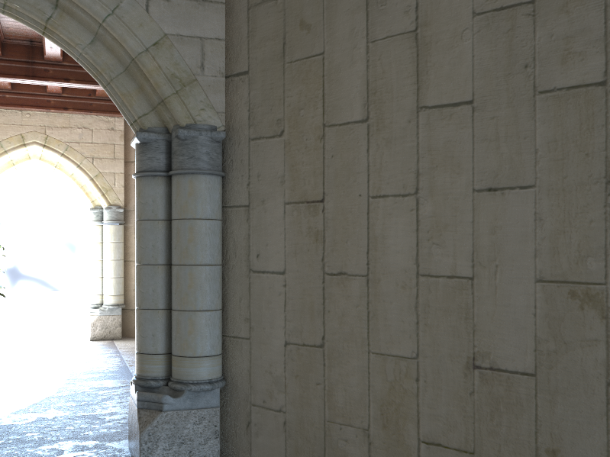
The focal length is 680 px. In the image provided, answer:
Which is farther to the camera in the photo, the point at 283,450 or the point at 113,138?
the point at 113,138

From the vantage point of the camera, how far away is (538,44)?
2484mm

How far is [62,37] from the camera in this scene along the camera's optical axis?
3423mm

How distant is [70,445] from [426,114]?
2.75m

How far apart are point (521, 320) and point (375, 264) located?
2.26 feet

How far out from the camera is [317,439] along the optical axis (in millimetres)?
3109

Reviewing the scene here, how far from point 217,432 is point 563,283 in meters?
1.89

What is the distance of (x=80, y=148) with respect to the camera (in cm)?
880

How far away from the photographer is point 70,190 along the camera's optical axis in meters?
10.5

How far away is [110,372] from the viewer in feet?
20.7

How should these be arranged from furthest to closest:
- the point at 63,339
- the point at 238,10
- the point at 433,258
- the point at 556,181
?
the point at 63,339
the point at 238,10
the point at 433,258
the point at 556,181

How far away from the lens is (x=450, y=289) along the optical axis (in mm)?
2679

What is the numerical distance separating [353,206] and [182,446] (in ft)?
4.87

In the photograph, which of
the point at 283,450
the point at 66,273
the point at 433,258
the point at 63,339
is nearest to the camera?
the point at 433,258

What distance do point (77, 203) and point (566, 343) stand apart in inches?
368

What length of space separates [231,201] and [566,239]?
1.76m

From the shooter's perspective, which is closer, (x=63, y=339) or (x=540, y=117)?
(x=540, y=117)

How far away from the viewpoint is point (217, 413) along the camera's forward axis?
11.2 ft

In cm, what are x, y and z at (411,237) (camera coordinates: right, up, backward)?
(44, -4, -281)

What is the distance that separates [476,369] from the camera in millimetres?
2590

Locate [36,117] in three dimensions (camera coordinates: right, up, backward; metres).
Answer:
(-3.41, 1.40, -8.64)

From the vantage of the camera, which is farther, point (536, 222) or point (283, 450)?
point (283, 450)

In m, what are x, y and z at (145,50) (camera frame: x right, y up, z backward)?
(-0.79, 0.88, -3.39)
